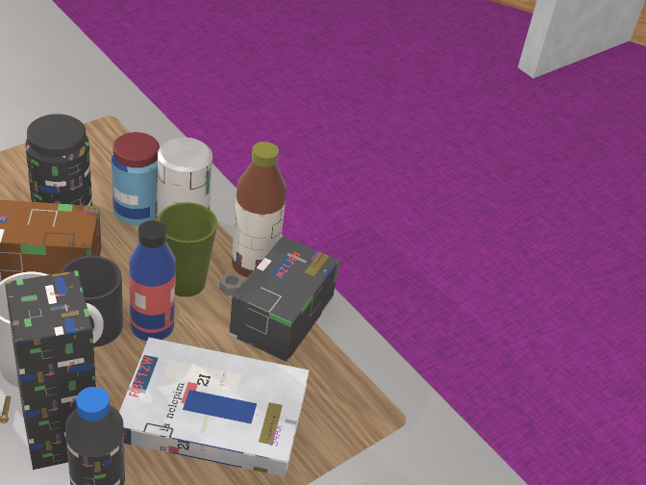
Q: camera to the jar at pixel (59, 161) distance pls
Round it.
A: Approx. 1.2m
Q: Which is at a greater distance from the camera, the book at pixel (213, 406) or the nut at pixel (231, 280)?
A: The nut
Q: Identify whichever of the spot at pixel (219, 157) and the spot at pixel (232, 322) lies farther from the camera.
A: The spot at pixel (219, 157)
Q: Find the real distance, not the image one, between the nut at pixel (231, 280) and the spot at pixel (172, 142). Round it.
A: Approx. 0.2m
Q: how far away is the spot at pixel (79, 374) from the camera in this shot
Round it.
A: Approx. 1.0m
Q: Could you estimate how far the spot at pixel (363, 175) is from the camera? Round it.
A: Approx. 2.7m
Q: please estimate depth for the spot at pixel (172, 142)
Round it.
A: Approx. 1.3m
